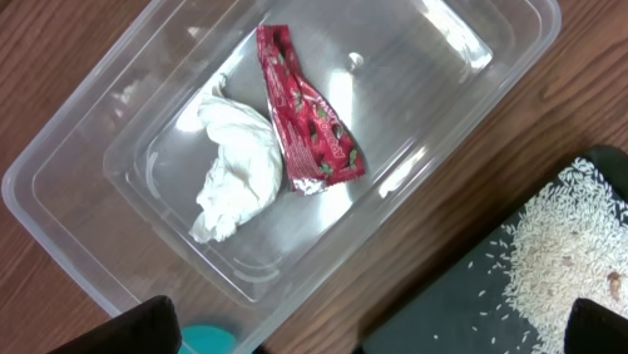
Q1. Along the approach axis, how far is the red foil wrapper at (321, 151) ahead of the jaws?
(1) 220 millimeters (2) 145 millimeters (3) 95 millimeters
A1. (1)

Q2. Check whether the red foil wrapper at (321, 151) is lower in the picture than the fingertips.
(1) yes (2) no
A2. (2)

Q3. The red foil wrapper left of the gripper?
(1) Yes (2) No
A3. (1)

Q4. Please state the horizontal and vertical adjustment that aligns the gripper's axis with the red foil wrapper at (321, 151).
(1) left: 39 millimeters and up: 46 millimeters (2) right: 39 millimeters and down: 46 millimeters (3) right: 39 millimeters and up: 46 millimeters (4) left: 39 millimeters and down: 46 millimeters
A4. (4)

